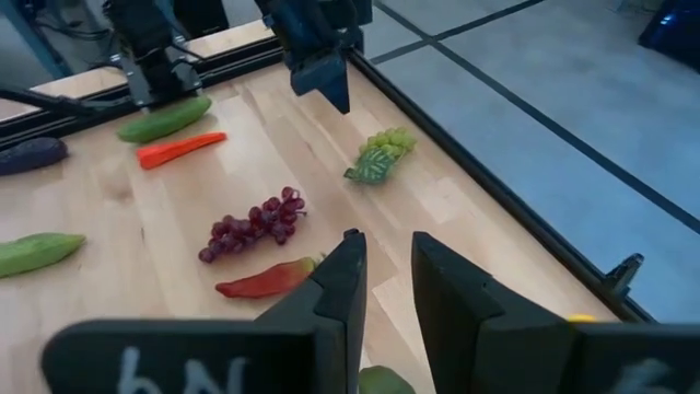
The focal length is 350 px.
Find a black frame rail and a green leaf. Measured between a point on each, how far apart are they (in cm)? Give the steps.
Black frame rail: at (246, 59), depth ≈ 76.2 cm
Green leaf: at (370, 173), depth ≈ 53.1 cm
Difference across the image ≈ 36.5 cm
Depth difference = 76.2 - 53.1 = 23.1 cm
Total distance = sqrt(difference across the image^2 + depth difference^2) = sqrt(36.5^2 + 23.1^2) = 43.2 cm
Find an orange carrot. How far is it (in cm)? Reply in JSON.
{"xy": [154, 154], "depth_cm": 58.7}
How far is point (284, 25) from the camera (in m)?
0.38
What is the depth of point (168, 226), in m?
0.53
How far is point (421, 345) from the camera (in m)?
0.42
